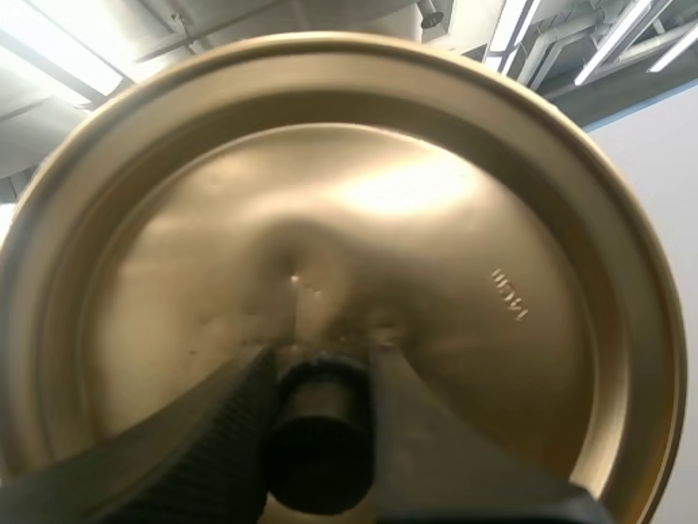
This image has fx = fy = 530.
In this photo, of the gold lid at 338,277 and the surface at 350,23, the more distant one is the surface at 350,23.
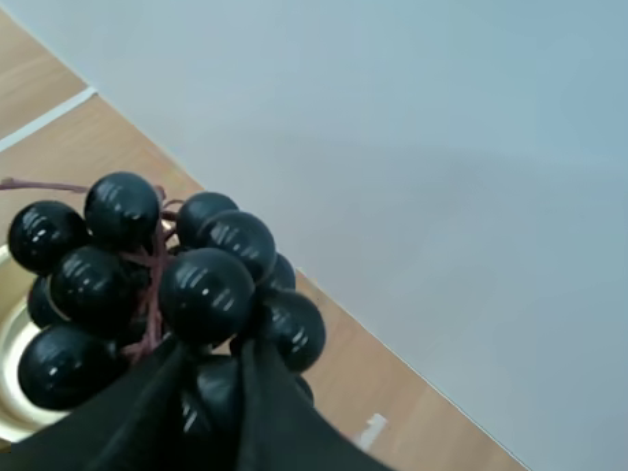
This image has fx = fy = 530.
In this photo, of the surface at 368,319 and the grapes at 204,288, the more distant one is the surface at 368,319.
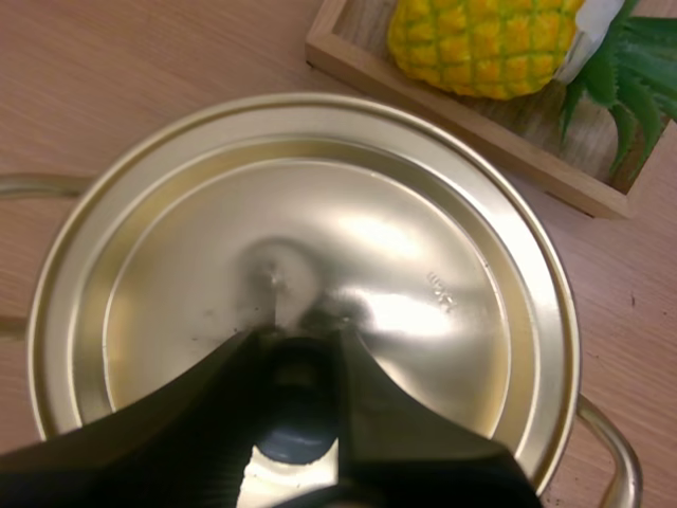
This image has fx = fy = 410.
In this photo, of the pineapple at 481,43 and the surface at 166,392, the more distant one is the pineapple at 481,43.
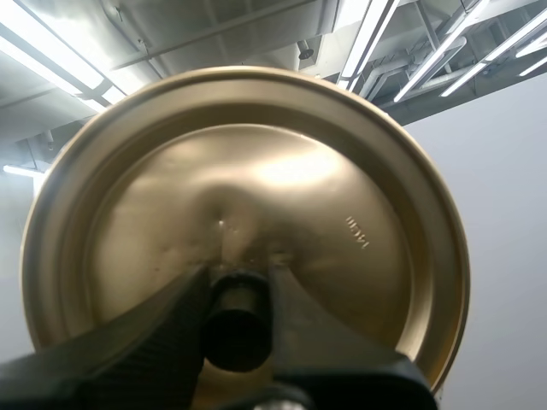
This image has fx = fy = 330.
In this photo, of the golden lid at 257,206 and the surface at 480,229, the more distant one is the surface at 480,229.
